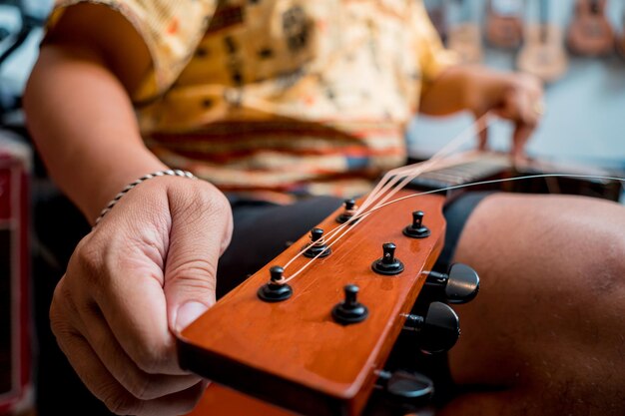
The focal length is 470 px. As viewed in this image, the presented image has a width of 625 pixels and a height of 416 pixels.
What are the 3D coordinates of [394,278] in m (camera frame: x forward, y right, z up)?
(0.33, 0.06, -0.05)

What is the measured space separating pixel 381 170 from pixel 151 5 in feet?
1.40

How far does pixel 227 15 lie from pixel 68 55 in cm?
22

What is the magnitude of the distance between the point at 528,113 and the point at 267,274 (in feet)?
3.00

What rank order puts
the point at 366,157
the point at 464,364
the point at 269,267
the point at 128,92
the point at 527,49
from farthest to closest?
the point at 527,49 > the point at 366,157 > the point at 128,92 > the point at 464,364 > the point at 269,267

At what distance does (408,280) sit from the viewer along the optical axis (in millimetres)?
324

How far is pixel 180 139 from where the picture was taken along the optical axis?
2.29ft

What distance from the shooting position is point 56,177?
21.7 inches

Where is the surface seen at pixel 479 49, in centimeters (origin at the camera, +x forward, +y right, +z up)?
(179, 64, 61)

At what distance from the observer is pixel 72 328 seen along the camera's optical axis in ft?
1.15

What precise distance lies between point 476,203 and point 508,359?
197 millimetres

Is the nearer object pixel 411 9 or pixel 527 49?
pixel 411 9

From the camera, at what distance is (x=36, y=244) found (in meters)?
0.82

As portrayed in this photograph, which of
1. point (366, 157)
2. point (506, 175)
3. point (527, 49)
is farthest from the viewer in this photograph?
point (527, 49)

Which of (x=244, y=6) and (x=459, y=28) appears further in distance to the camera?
(x=459, y=28)

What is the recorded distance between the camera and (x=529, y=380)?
39 centimetres

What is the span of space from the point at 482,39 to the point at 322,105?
1.34 metres

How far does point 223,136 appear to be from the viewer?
69 cm

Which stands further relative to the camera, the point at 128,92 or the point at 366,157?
the point at 366,157

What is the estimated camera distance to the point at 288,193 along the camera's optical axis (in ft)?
2.27

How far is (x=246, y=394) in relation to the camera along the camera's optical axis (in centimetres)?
26

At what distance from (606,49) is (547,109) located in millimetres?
264

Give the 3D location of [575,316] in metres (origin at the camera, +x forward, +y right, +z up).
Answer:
(0.39, 0.22, -0.09)
